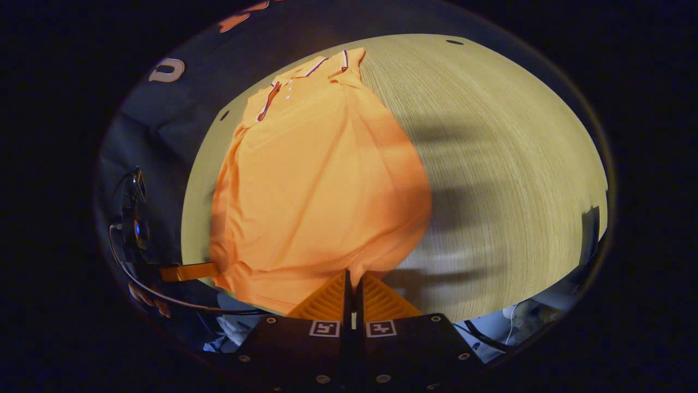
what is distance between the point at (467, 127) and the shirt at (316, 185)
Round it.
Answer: 18 centimetres.
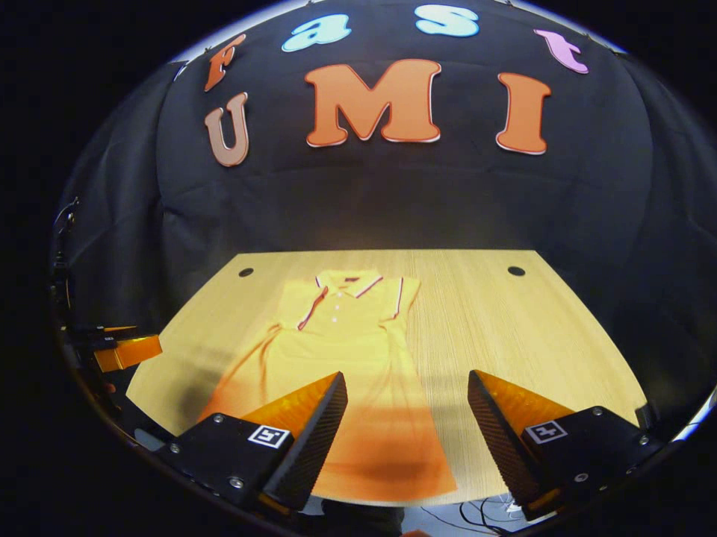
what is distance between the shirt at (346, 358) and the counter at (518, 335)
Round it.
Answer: 32 centimetres.
